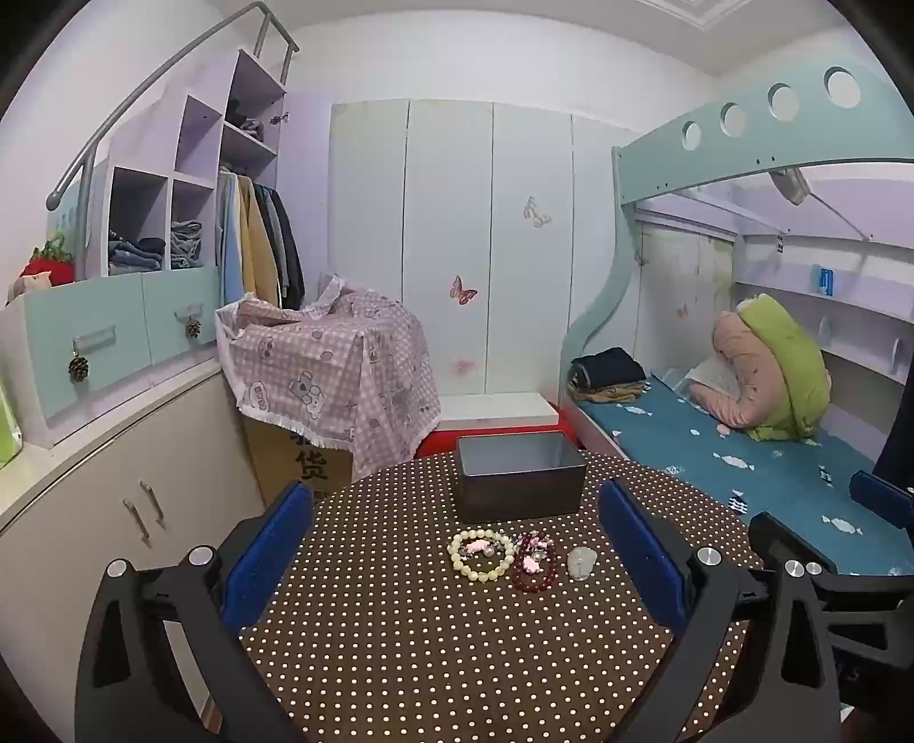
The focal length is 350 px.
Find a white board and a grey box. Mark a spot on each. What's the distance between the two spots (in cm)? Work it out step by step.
White board: at (449, 151), depth ~ 139.0 cm
Grey box: at (512, 475), depth ~ 36.8 cm
Difference in the image plane ~ 118.2 cm
Depth difference = 139.0 - 36.8 = 102.2 cm
Distance = sqrt(difference in the image plane**2 + depth difference**2) = sqrt(118.2**2 + 102.2**2) = 156.3 cm
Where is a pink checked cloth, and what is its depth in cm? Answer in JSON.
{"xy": [341, 370], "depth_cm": 86.8}
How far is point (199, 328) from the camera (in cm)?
82.8
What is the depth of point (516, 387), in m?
1.764
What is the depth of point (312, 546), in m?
0.338
